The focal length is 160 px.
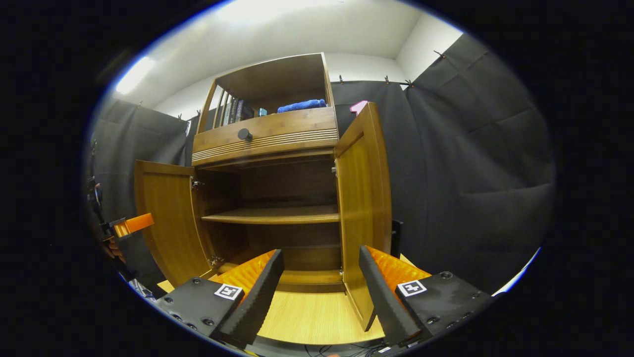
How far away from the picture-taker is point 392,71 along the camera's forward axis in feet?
3.653

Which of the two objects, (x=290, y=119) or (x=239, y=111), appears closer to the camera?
(x=290, y=119)

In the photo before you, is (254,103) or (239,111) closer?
(239,111)

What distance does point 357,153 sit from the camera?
25.8cm

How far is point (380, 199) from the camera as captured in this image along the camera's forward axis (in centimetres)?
17.3

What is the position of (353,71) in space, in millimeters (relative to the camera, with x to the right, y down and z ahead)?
(353, -1228, 1160)

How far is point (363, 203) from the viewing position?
244 millimetres

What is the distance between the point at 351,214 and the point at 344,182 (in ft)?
0.308

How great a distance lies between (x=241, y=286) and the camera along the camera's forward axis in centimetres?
7.2

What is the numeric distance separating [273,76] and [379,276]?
38.58 inches

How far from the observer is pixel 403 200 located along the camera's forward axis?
976 millimetres

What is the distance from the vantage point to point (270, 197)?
0.875 meters

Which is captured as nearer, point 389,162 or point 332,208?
point 332,208

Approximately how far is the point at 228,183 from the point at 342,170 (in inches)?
26.53

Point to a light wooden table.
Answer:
[317, 318]

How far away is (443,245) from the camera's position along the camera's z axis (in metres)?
0.761

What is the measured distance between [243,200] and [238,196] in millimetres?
41

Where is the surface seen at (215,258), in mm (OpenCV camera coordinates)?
(-476, 400, 544)
